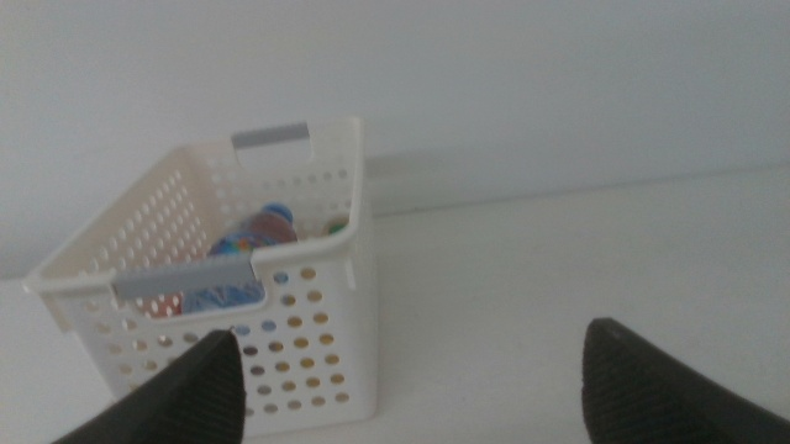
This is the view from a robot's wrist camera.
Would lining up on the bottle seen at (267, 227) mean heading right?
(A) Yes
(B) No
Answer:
(B) No
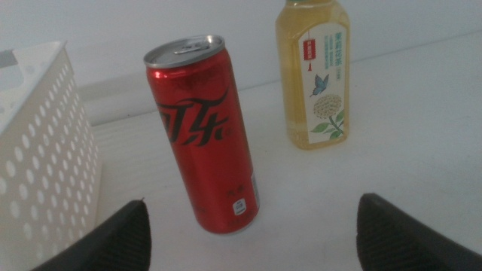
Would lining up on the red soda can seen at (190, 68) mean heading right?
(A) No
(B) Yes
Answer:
(A) No
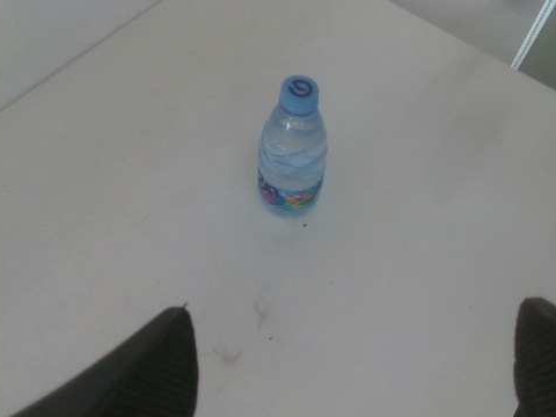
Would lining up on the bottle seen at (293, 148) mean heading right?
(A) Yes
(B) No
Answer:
(B) No
